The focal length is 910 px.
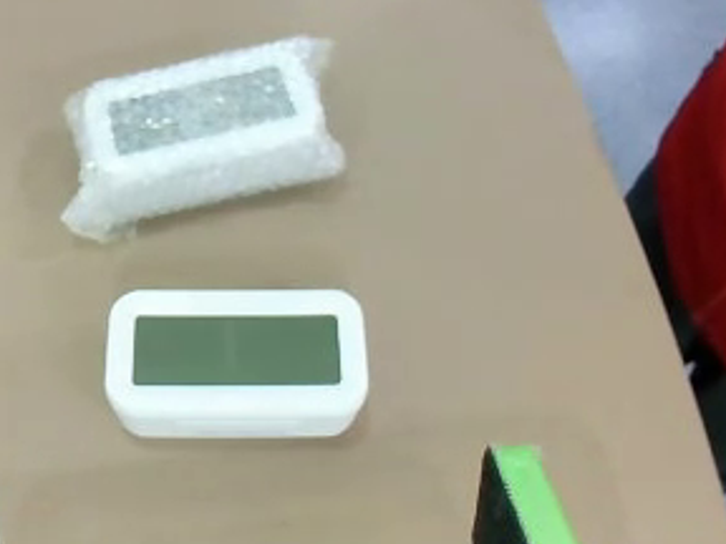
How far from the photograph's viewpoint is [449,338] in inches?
21.41

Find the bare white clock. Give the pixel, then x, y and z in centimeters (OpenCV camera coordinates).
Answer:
(240, 358), at (-6.3, 4.5, 47.2)

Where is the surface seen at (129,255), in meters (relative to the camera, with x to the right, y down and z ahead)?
(-0.140, -0.009, 0.541)

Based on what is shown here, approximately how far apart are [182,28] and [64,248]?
0.190 metres

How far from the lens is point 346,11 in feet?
2.136

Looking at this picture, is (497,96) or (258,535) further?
(497,96)

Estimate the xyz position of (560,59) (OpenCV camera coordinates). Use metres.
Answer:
(0.149, -0.154, 0.656)

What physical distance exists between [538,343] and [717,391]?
0.322m

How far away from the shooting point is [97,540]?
46.2 cm

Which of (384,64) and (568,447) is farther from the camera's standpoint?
(384,64)

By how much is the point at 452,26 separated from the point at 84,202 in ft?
1.005

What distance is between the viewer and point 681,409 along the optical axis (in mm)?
541

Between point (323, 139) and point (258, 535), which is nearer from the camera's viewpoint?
point (258, 535)

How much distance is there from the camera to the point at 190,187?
524mm

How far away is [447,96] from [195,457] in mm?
300

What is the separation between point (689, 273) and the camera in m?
0.745

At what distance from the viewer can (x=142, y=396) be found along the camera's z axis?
1.491 feet

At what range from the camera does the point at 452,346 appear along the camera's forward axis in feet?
1.778
